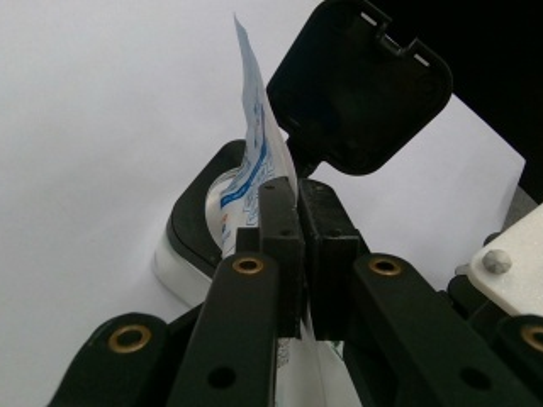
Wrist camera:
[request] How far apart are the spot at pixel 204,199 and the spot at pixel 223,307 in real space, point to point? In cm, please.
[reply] 11.5
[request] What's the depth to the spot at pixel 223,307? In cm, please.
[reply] 6.4
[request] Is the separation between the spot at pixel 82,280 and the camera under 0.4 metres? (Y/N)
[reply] Y.
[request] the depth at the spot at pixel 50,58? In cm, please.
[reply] 26.6
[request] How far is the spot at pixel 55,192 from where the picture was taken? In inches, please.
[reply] 8.9
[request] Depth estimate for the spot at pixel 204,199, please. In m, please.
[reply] 0.175
